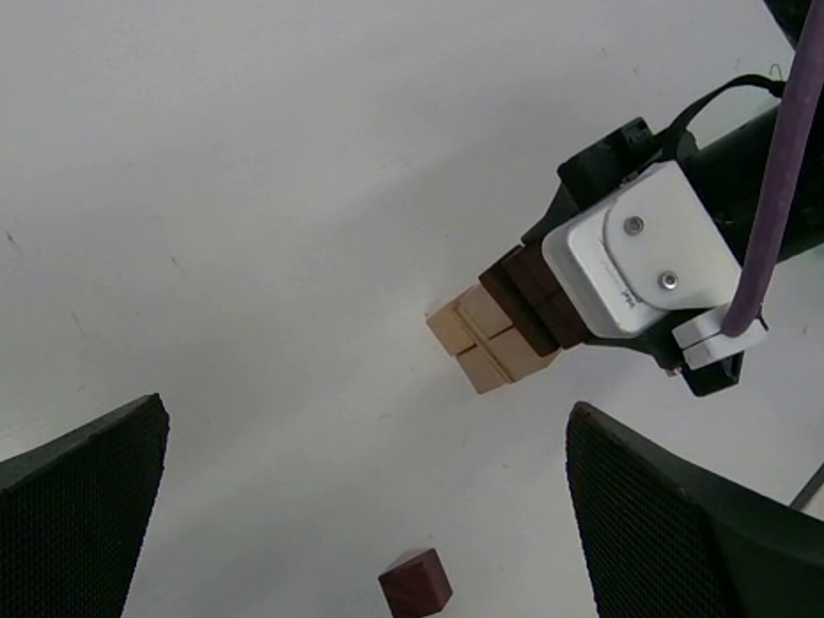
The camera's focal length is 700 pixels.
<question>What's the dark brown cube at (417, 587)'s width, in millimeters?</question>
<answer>37 millimeters wide.</answer>
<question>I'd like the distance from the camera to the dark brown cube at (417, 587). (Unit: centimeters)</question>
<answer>The depth is 39.8 centimeters.</answer>
